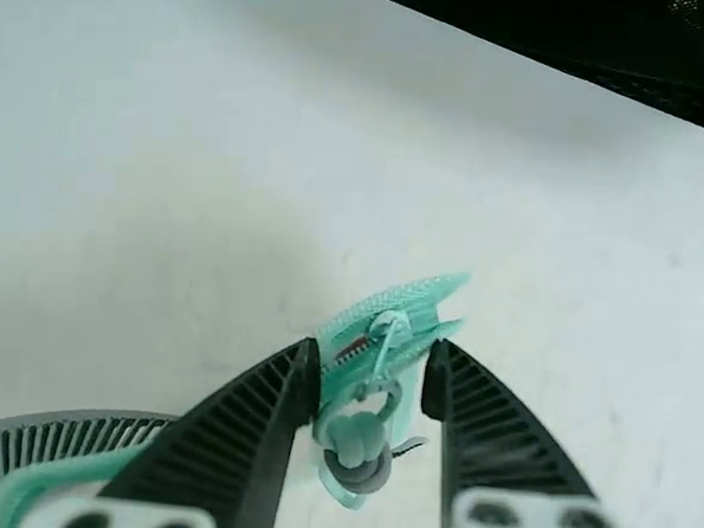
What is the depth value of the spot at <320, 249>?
35.1 cm

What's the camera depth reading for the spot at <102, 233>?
35.2 cm

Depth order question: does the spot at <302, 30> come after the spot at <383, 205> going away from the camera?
yep

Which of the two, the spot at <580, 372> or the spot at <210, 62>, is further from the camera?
the spot at <210, 62>

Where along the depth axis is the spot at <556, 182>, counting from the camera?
37.6 cm

